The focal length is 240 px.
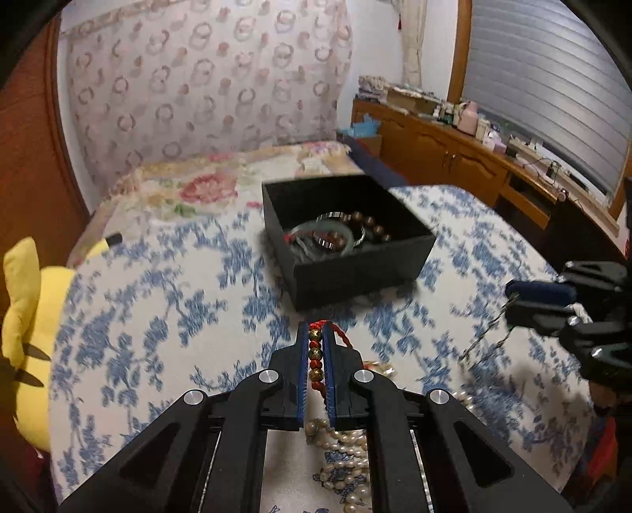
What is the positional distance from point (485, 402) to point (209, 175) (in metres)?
1.177

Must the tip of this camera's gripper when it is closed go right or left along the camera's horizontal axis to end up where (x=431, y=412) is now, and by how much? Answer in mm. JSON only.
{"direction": "right", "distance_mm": 36}

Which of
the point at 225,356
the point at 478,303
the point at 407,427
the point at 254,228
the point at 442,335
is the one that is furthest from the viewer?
the point at 254,228

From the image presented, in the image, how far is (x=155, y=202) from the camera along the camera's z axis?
2.639ft

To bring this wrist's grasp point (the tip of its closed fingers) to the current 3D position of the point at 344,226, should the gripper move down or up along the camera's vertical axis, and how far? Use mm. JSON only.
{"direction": "up", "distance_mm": 77}

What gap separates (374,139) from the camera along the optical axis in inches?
64.70

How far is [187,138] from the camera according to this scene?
148.9 centimetres

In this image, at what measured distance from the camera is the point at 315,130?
188.8 centimetres

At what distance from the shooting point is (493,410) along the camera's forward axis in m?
0.131

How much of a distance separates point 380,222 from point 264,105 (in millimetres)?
1866

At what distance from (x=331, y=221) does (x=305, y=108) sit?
1.954 metres

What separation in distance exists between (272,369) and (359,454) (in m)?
0.097

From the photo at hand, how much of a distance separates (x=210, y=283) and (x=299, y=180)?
0.457 feet

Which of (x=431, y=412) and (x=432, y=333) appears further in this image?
(x=432, y=333)

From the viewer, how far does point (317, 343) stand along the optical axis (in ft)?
0.374

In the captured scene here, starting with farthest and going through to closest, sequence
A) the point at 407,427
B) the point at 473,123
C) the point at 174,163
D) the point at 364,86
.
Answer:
the point at 364,86, the point at 473,123, the point at 174,163, the point at 407,427

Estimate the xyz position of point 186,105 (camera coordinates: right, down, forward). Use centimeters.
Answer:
(-95.6, -120.3, 130.9)

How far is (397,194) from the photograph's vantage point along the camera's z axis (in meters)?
0.358

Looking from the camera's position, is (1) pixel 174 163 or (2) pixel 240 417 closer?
(2) pixel 240 417

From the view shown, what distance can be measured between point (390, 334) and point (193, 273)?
0.624 feet

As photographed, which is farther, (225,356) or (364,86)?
(364,86)

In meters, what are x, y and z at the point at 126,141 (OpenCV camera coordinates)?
(-1.437, -0.964, 1.236)

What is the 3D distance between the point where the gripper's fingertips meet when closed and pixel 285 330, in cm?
5.9

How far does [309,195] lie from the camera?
0.854 ft

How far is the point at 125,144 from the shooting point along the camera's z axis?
4.062ft

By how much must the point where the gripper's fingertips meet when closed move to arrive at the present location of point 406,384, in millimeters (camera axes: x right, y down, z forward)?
(66, 50, 24)

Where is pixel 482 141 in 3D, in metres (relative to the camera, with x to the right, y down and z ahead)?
(1.070, -0.819, 1.133)
